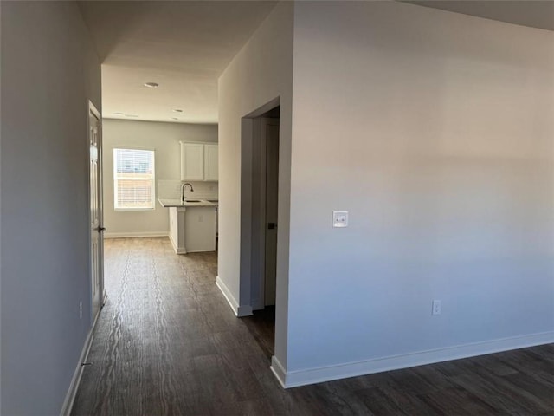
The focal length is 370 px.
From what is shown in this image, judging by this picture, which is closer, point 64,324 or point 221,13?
point 64,324

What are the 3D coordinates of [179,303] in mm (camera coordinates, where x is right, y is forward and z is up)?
(-1098, 4148, -1079)

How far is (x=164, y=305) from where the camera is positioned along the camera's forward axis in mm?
4078

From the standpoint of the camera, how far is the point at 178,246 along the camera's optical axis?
6.83 m

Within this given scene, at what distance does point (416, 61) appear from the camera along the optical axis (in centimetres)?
268

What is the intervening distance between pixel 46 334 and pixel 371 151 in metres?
2.24

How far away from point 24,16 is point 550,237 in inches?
158

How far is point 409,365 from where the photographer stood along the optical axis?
9.35 ft

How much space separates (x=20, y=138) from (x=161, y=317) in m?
2.65

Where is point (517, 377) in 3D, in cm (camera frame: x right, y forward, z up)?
(179, 274, -126)

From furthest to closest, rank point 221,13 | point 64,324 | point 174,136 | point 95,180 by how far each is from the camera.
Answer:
1. point 174,136
2. point 95,180
3. point 221,13
4. point 64,324

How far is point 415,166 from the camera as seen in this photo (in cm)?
275

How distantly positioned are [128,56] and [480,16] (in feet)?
10.6

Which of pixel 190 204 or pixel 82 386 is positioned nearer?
pixel 82 386

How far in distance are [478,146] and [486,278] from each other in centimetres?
108

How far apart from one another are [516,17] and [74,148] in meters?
3.40

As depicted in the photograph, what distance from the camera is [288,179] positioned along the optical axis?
2.47 m

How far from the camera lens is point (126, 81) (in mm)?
4781

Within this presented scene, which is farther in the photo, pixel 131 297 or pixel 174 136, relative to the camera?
pixel 174 136

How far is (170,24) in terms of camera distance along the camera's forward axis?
297cm

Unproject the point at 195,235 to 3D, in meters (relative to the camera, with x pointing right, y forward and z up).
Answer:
(-1.56, 7.00, -0.52)

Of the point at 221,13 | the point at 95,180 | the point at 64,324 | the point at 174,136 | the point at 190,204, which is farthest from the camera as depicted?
the point at 174,136

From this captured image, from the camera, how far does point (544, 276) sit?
10.6 feet
